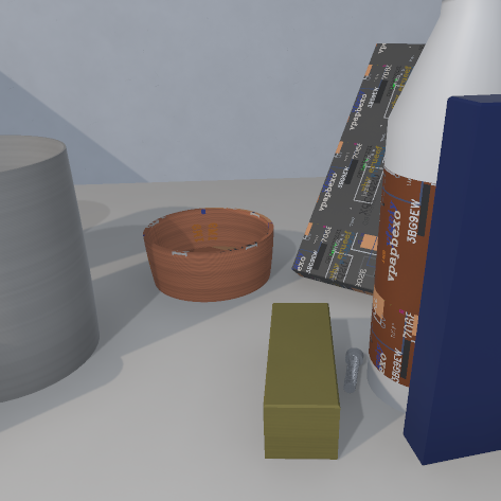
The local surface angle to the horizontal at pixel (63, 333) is 87°.
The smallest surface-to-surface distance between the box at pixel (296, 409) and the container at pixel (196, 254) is 6 cm.
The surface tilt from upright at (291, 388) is 90°.
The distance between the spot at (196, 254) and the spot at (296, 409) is 14 cm.
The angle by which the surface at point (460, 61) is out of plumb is 23°.
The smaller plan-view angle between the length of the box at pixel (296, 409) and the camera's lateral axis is 85°.
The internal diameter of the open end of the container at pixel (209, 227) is 8 cm.
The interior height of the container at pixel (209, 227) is 3 cm.
